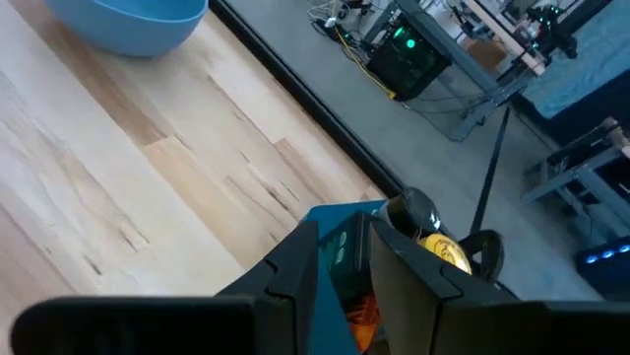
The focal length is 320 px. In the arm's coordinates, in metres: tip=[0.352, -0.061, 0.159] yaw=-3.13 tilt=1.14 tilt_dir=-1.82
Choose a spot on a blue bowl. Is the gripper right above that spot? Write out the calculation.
Blue bowl: at (136, 28)
Spot straight below the gripper: (206, 347)
Offset right in the picture ≈ -0.132 m
Offset up in the picture ≈ 0.225 m
Picture right, in the arm's axes = (cos(yaw), sin(yaw)) = (cos(-3.13), sin(-3.13)) = (-1.000, -0.012)
Picture up, in the arm's axes = (-sin(yaw), cos(yaw)) = (0.012, -1.000)
Move = offset right * picture right + offset up * picture up = -0.132 * (-1.000, -0.012) + 0.225 * (0.012, -1.000) = (0.135, -0.223) m
Target = tip + move = (0.352, -0.061) + (0.135, -0.223) = (0.487, -0.284) m
Distance to move = sqrt(0.135^2 + (-0.223)^2) = 0.261 m
Lined up (within 0.02 m)? 0.261 >= 0.02, so no
